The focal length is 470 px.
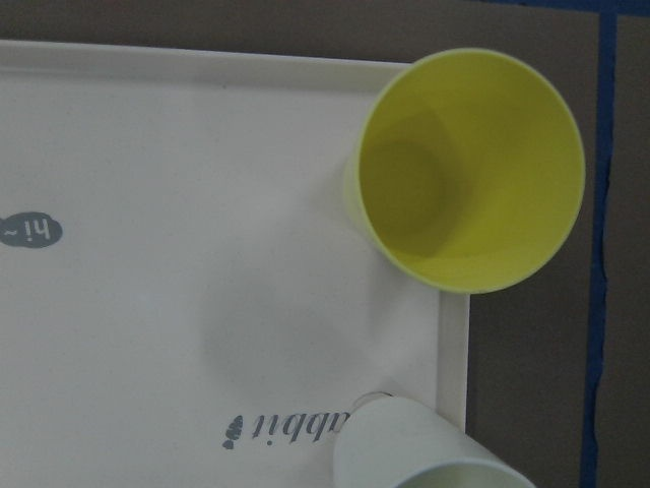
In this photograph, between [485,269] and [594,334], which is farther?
[594,334]

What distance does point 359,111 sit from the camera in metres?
0.228

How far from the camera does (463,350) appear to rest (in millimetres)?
233

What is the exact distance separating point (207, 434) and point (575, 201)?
0.187 m

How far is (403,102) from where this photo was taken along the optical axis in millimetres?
184

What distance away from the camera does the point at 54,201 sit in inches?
8.32

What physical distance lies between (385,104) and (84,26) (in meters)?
0.144

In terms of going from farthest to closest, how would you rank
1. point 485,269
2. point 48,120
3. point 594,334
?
point 594,334 > point 48,120 > point 485,269

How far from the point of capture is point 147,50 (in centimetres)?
21.0

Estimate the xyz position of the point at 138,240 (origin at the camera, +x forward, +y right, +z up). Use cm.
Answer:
(21.7, -8.6, 0.3)

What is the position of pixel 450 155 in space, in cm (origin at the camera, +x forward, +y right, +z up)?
(22.1, 5.8, 4.3)

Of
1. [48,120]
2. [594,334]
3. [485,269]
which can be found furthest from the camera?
[594,334]

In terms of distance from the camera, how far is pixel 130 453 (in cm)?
22.1

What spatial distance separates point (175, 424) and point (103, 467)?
0.038 metres

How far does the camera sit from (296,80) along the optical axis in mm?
221

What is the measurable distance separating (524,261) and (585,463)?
162 millimetres

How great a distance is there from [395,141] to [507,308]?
10.3 cm

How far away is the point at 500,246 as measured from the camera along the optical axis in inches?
7.14

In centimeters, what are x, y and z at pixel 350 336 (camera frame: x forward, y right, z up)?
(23.2, 1.2, -4.4)

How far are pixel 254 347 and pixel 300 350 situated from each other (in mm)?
22

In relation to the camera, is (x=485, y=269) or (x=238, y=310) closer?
(x=485, y=269)

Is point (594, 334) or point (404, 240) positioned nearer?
point (404, 240)

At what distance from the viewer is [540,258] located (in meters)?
0.156
